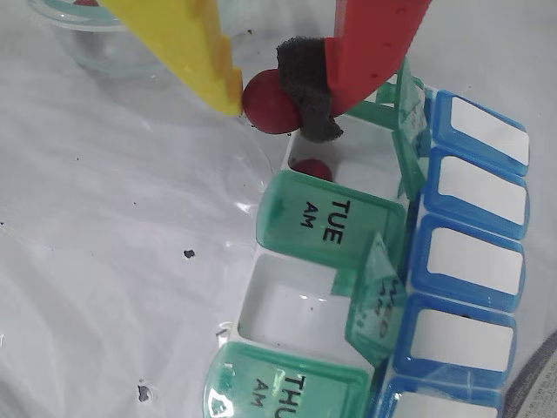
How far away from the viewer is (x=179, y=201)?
13.9 centimetres

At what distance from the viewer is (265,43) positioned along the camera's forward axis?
167 millimetres

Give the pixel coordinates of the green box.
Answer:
(335, 220)

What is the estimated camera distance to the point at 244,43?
0.561 feet

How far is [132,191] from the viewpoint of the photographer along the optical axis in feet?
0.459

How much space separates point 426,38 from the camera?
5.38 inches

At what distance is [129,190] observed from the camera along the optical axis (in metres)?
0.140

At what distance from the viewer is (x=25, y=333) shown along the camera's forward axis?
4.85 inches
